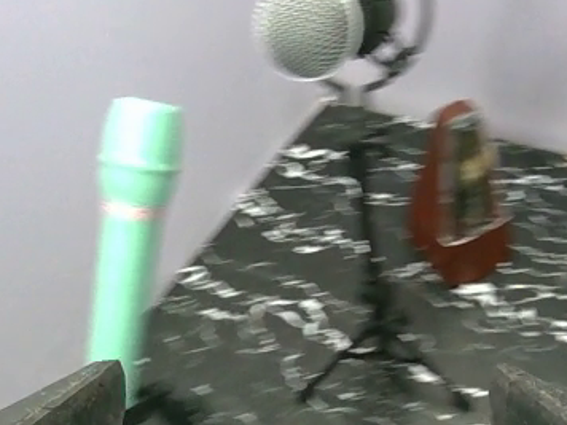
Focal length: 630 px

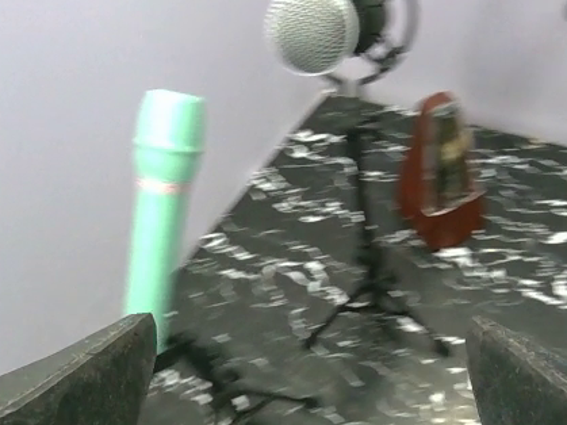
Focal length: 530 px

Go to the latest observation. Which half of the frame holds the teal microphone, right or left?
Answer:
left
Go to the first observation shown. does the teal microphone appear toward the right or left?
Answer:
left
